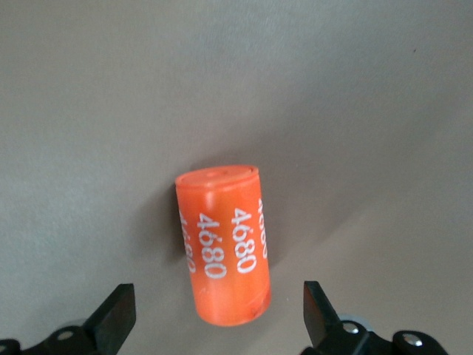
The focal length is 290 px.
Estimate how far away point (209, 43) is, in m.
0.16
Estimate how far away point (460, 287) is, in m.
0.23
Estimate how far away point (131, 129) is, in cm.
16.5
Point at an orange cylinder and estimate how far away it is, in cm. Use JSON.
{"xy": [219, 199], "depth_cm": 14.0}
